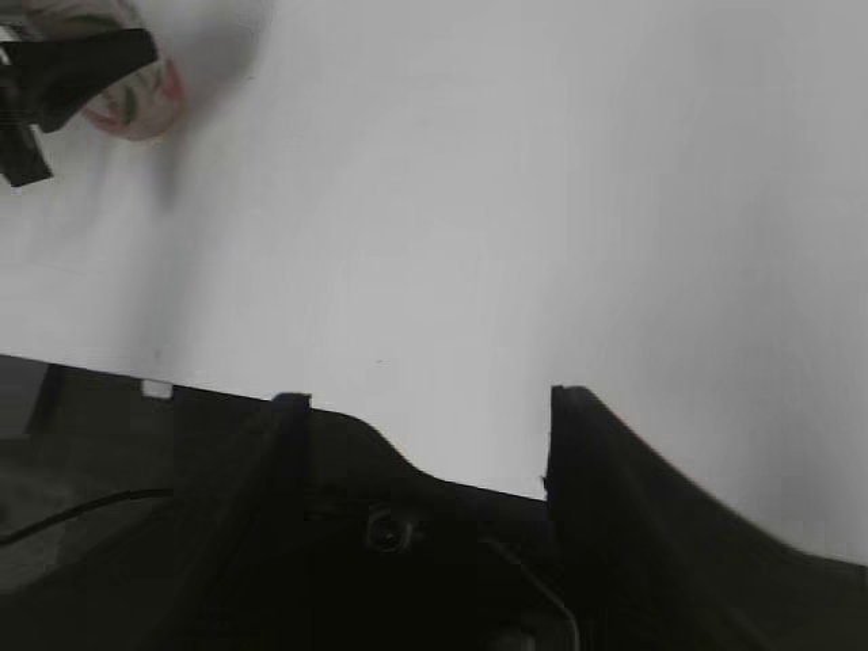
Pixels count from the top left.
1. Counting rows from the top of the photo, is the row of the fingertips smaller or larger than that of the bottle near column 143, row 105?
larger
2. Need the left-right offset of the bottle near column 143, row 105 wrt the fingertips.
168 mm to the left
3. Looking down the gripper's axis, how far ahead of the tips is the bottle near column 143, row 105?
323 mm
